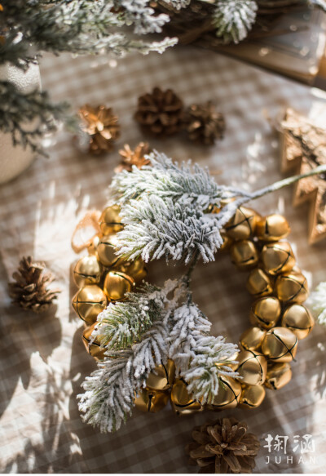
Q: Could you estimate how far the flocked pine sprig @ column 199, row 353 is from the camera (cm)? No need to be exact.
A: 47
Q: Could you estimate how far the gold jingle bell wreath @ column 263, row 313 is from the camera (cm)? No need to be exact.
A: 53
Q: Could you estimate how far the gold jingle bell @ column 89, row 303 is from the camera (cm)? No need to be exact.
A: 52
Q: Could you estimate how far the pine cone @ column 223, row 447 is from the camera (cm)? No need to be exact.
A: 51
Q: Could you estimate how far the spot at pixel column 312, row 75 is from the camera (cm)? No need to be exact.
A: 66
